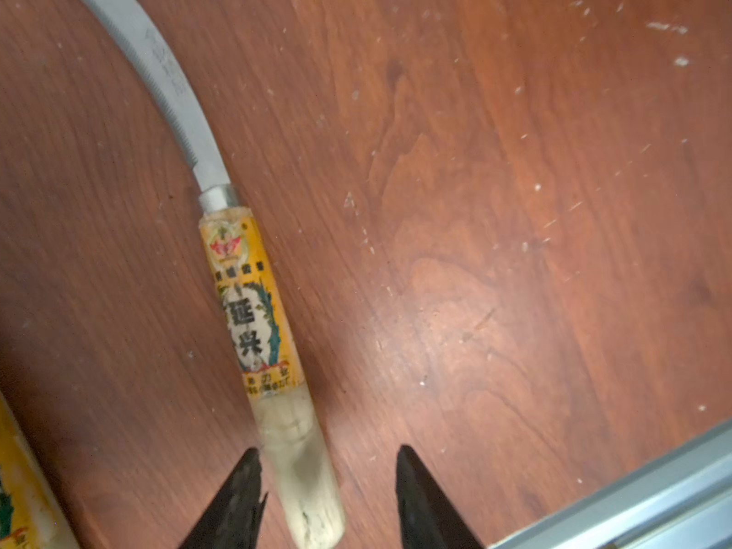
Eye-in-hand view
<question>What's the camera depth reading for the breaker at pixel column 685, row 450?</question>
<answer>I don't see the breaker anywhere in the frame.</answer>
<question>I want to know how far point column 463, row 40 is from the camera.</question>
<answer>13.8 centimeters</answer>
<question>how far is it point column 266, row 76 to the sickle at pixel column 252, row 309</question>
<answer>8.9 centimeters</answer>
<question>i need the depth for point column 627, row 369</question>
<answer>16.3 centimeters</answer>
